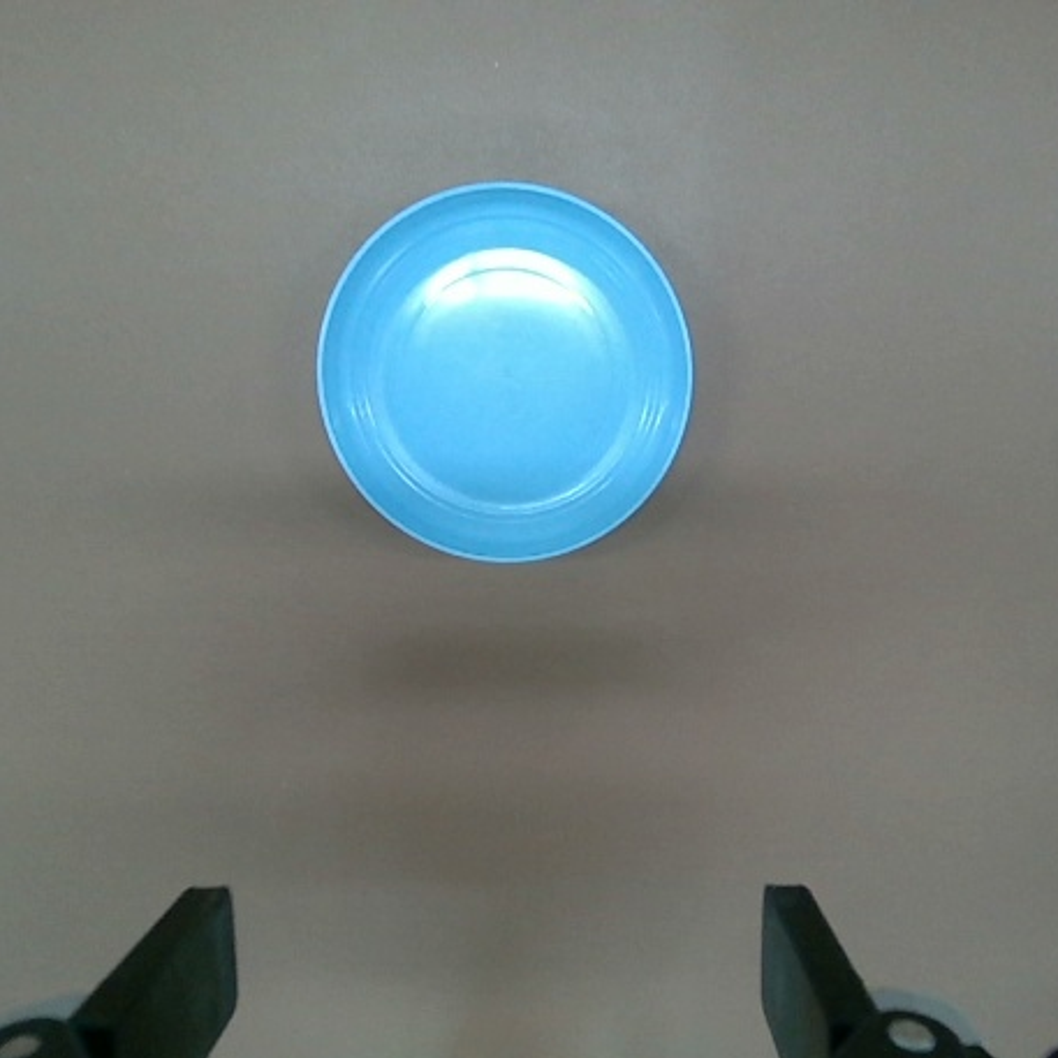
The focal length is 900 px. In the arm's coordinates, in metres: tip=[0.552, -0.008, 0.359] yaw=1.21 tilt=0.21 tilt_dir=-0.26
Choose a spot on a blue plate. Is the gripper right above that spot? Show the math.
Blue plate: pixel (503, 371)
Spot straight below the gripper: (525, 488)
Error right in the picture ≈ -0.009 m
Error up in the picture ≈ 0.065 m
Picture right, in the arm's axes = (cos(yaw), sin(yaw)) = (cos(1.21), sin(1.21)) = (0.353, 0.936)
Picture up, in the arm's axes = (-sin(yaw), cos(yaw)) = (-0.936, 0.353)
Move = error right · picture right + error up · picture up = -0.009 · (0.353, 0.936) + 0.065 · (-0.936, 0.353) = (-0.064, 0.015) m
Target = tip + move = (0.552, -0.008) + (-0.064, 0.015) = (0.488, 0.007) m
Distance to move = √((-0.064)² + 0.015²) = 0.066 m
Lined up (within 0.02 m)? 0.066 ≥ 0.02, so no
